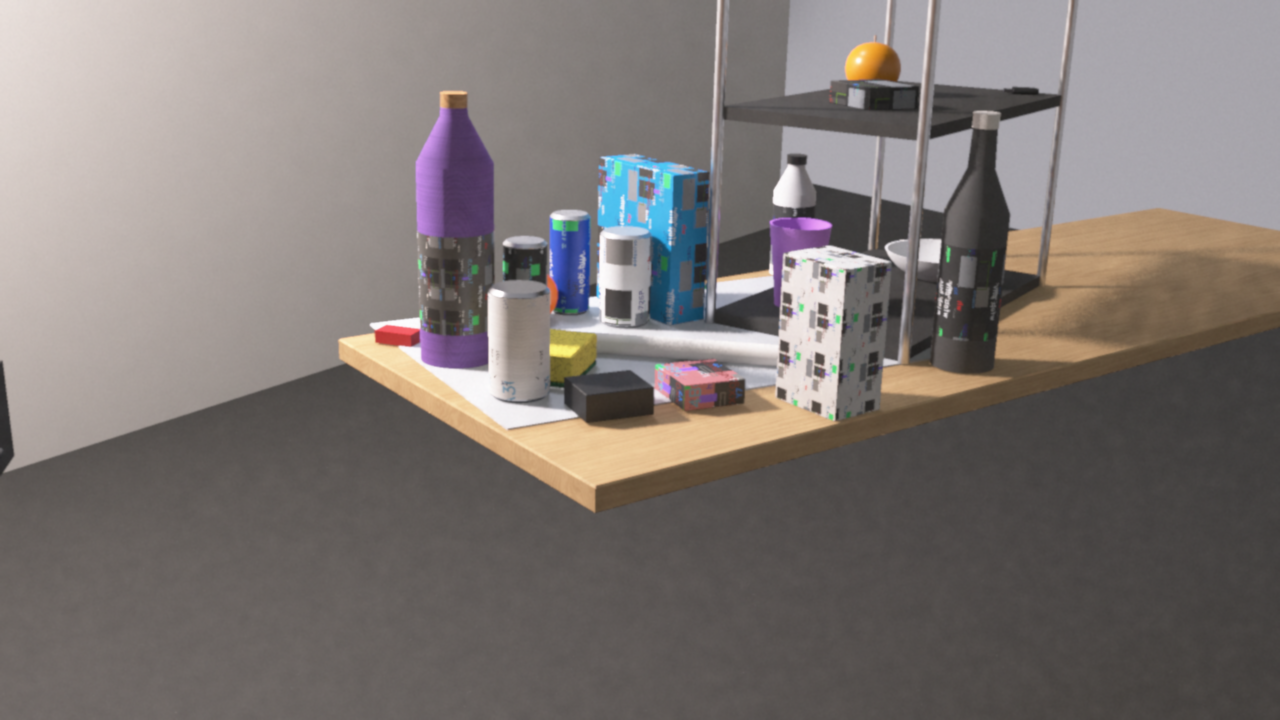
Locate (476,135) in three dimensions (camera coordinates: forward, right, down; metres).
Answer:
(1.508, -0.184, -0.253)

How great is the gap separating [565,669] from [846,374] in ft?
4.558

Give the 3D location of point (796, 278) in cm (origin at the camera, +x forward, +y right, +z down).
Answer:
(142.9, 16.7, -8.7)

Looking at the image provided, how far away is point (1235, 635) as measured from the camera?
2.812m

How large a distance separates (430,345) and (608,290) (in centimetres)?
27.2

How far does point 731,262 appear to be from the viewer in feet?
19.602

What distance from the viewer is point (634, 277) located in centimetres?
171.0

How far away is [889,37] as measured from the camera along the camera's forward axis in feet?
6.712

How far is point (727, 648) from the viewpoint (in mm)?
2708

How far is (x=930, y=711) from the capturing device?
250.4 cm

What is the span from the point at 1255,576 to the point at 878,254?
1571 mm

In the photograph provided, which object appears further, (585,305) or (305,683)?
(305,683)

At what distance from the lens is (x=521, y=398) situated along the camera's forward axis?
4.717 ft

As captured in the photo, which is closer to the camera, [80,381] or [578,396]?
[578,396]

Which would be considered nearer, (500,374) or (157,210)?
(500,374)

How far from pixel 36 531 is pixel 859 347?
7.984ft

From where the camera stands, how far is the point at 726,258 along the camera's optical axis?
6048 mm
